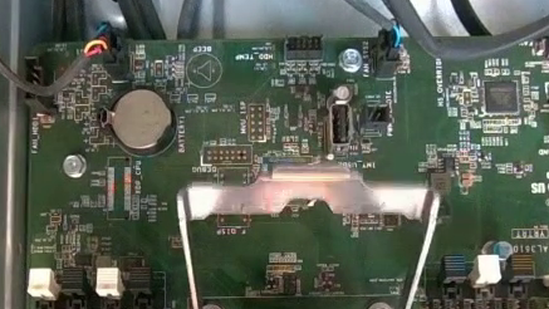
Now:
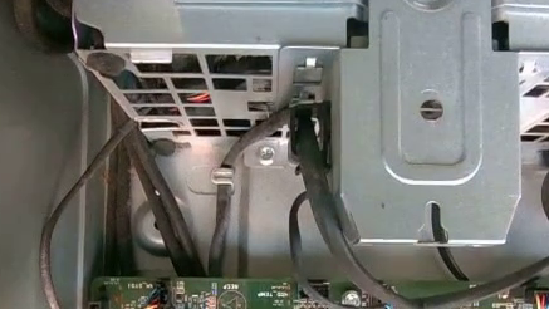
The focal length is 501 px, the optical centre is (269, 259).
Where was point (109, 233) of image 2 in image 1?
[58, 9]
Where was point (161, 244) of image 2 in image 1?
[120, 20]
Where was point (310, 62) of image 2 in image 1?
out of view
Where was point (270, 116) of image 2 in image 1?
out of view
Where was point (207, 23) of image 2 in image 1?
out of view
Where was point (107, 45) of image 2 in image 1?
out of view
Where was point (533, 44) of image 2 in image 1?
out of view
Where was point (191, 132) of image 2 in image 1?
out of view
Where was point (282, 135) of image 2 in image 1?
out of view
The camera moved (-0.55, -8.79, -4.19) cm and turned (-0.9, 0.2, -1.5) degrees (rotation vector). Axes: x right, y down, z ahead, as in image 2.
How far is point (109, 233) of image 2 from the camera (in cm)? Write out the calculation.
Match in image 1: (58, 9)
Lens distortion: small
Corrected for the turn = (58, 9) rotated by (0.9, -0.2, 1.5) degrees = (61, -7)
Shift in y = -7 − 233 = -240 px
Pixels from centre = -7 − 259 = -266 px
Depth = (focal length × move down − pixels from centre × move ahead) ÷ shift = (501 × (-8.79) − (-266) × (-4.19)) ÷ (-240) = (-4403.79 − 1114.54) ÷ (-240) = -5518.33 ÷ (-240) = 23.0 cm
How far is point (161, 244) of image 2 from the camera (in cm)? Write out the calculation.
Match in image 1: (120, 20)
Lens distortion: small
Corrected for the turn = (120, 20) rotated by (0.9, -0.2, 1.5) degrees = (123, 6)
Shift in y = 6 − 244 = -238 px
Pixels from centre = 6 − 259 = -253 px
Depth = (focal length × move down − pixels from centre × move ahead) ÷ shift = (501 × (-8.79) − (-253) × (-4.19)) ÷ (-238) = (-4403.79 − 1060.07) ÷ (-238) = -5463.86 ÷ (-238) = 23.0 cm
